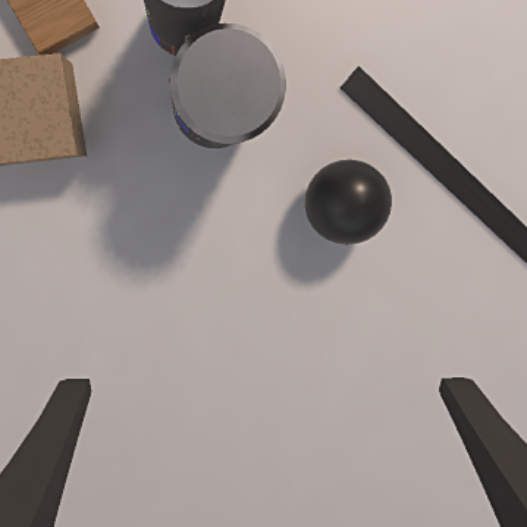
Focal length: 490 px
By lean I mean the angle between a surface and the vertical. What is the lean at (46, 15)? 90°
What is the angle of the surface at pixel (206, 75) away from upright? 90°
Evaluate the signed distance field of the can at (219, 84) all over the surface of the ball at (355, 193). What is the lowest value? 2 inches
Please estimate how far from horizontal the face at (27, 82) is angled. 0°
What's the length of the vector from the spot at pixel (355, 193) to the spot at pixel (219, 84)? 5 inches
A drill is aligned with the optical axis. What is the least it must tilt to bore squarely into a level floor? 15°
